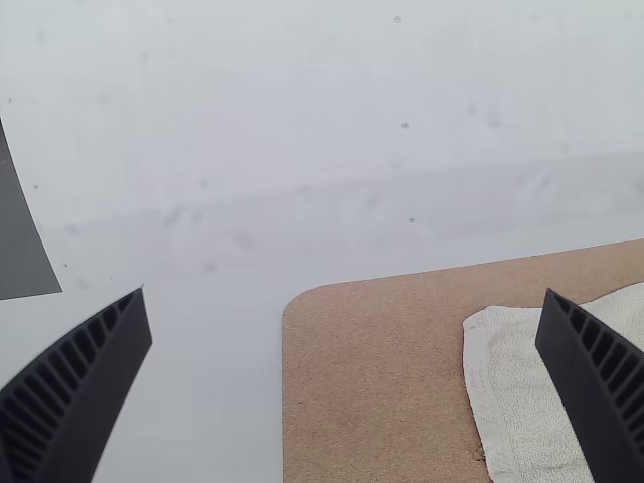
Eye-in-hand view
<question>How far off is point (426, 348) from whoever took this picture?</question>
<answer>About 0.388 m.</answer>
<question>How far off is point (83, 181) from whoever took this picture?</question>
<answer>About 0.728 m.</answer>
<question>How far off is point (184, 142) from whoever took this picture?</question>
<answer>About 0.713 m.</answer>
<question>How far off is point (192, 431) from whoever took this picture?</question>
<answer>About 0.345 m.</answer>
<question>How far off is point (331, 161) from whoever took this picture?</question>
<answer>About 0.748 m.</answer>
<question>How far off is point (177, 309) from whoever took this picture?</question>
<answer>About 0.454 m.</answer>
